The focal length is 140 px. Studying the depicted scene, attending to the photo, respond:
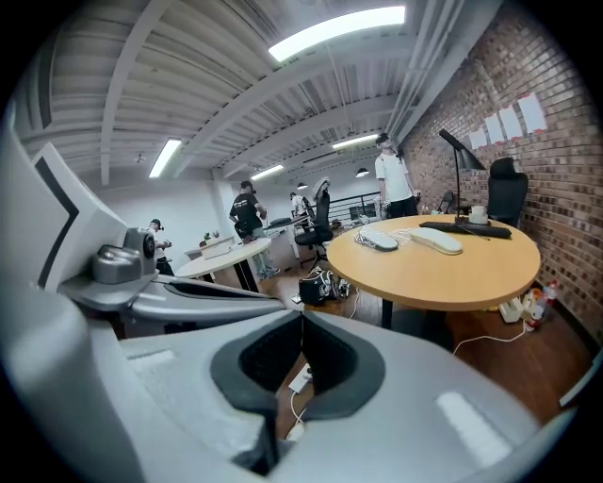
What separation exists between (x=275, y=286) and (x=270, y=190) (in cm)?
451.8

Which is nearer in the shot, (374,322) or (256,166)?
(374,322)

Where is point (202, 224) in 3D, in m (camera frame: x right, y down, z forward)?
(-2.987, -0.495, 3.668)

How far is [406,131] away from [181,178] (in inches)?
248.55

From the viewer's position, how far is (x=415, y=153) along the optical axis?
2.757 metres

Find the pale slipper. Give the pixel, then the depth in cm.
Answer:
[435,241], 40.4 cm

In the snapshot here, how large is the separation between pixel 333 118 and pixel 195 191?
4147 mm

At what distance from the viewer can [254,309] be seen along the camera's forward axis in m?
0.089

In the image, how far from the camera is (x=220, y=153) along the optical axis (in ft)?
10.486

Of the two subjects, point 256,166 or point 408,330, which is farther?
point 256,166

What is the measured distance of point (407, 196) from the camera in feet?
5.438

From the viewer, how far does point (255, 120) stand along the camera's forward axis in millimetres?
2353

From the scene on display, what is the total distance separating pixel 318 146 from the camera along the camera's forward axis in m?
4.459

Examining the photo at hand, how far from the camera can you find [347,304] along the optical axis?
51.87 inches

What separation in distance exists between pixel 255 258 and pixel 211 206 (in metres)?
3.119

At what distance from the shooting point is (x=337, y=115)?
246.0cm

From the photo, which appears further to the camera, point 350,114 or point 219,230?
point 219,230

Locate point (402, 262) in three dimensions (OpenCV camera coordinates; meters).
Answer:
(0.320, 0.068, 0.401)
